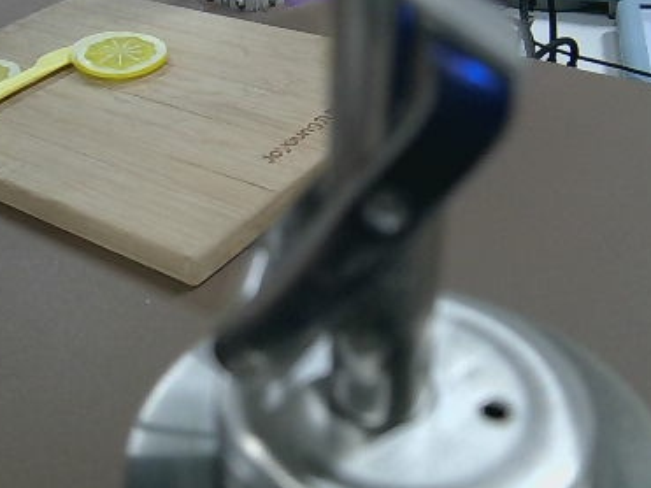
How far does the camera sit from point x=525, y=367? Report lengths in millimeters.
Around 155 millimetres.
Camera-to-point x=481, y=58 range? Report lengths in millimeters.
Close to 106 millimetres.
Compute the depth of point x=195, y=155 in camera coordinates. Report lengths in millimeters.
435 millimetres from the camera.
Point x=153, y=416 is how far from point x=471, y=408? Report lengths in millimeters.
The distance is about 64 millimetres.
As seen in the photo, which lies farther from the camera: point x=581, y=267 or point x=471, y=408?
Point x=581, y=267.
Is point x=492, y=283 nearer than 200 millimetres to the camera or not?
nope
